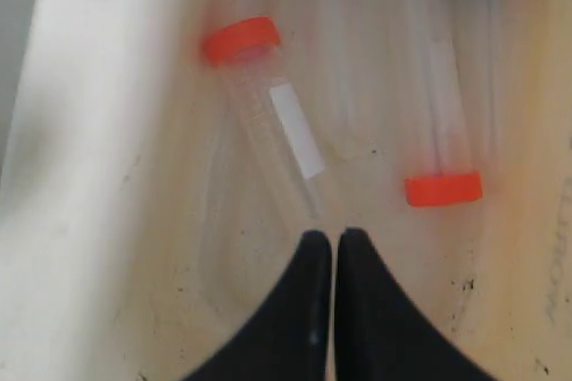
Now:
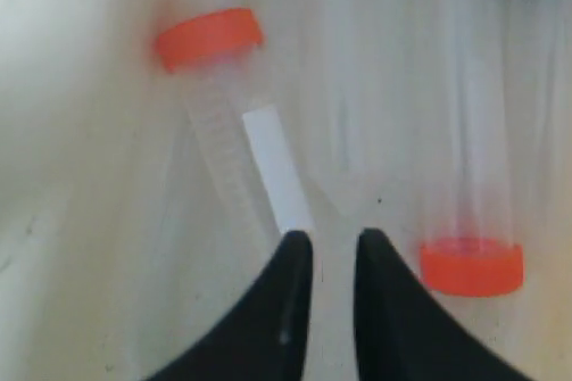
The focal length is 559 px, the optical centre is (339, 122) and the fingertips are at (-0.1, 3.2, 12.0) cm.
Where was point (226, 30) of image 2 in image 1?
[254, 32]
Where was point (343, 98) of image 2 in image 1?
[341, 79]
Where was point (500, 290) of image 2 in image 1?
[464, 197]
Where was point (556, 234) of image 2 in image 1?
[506, 162]
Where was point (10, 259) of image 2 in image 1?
[127, 178]
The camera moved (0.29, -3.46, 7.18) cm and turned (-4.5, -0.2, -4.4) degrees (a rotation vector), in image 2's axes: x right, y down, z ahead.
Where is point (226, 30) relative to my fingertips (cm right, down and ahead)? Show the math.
In image 1: (254, 32)
Lens distortion: small
Corrected for the turn = (254, 32) rotated by (4.5, 0.2, 4.4) degrees = (264, -20)
Shift in y = -20 - 30 = -50 px
Pixels from centre = -20 - 122 = -142 px
Depth = (focal length * move down - pixels from centre * move ahead) / shift = (559 * (-3.46) - (-142) * 7.18) / (-50) = (-1934.14 - (-1019.56)) / (-50) = -914.58 / (-50) = 18.3 cm
Right of the camera = (x - centre x) * depth / focal length = (226 - 339) * 18.3 / 559 = -3.7 cm
Down from the camera = (y - centre y) * depth / focal length = (30 - 122) * 18.3 / 559 = -3.0 cm
Offset = (right, down, depth) - fingertips = (-3.7, -3.0, 18.3) - (-0.1, 3.2, 12.0) = (-3.6, -6.2, 6.3) cm
Would closing now pinch that exact spot? no
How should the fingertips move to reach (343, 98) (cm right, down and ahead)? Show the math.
In image 1: (341, 79)
Lens distortion: small
Corrected for the turn = (341, 79) rotated by (4.5, 0.2, 4.4) degrees = (348, 35)
Shift in y = 35 - 98 = -63 px
Pixels from centre = 35 - 122 = -87 px
Depth = (focal length * move down - pixels from centre * move ahead) / shift = (559 * (-3.46) - (-87) * 7.18) / (-63) = (-1934.14 - (-624.66)) / (-63) = -1309.48 / (-63) = 20.8 cm
Right of the camera = (x - centre x) * depth / focal length = (343 - 339) * 20.8 / 559 = 0.1 cm
Down from the camera = (y - centre y) * depth / focal length = (98 - 122) * 20.8 / 559 = -0.9 cm
Offset = (right, down, depth) - fingertips = (0.1, -0.9, 20.8) - (-0.1, 3.2, 12.0) = (0.2, -4.1, 8.8) cm
Would closing now pinch that exact spot? no
